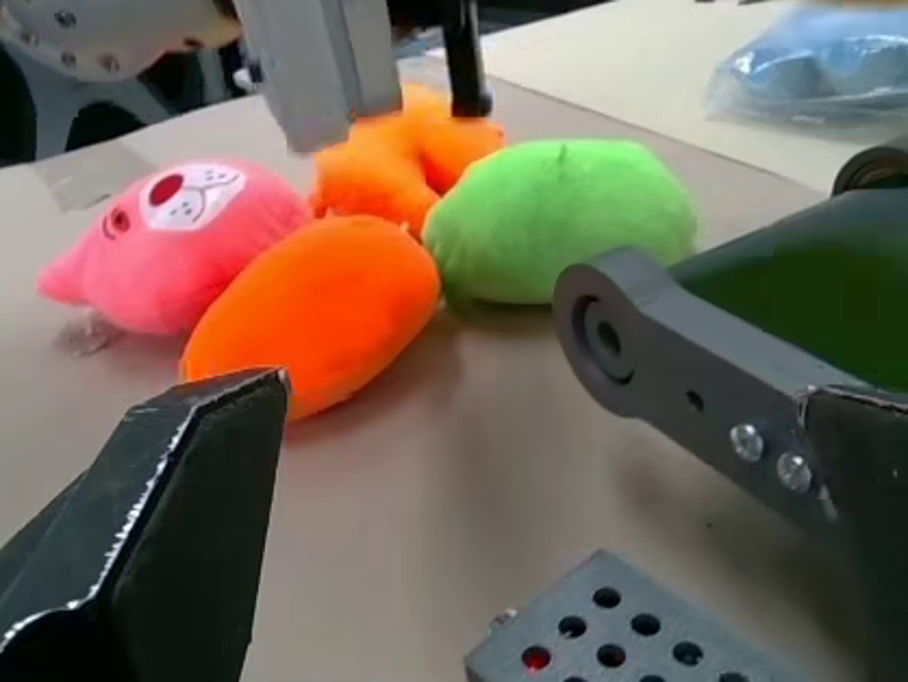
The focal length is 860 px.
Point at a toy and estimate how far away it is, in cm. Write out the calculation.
Location: (174, 240)
Endpoints: (99, 312), (258, 168)
Span in pixels = √((258 - 99)² + (312 - 168)²) = 215 px
Real span ≈ 8.6 cm
Distance from the camera = focal length × real span / span in pixels = 860 × 8.6 / 215 = 34.4 cm
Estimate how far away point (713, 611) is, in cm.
21.1
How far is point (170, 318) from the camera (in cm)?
32.6
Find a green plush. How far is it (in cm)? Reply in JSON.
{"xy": [535, 209], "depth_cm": 31.9}
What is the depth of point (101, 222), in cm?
34.3
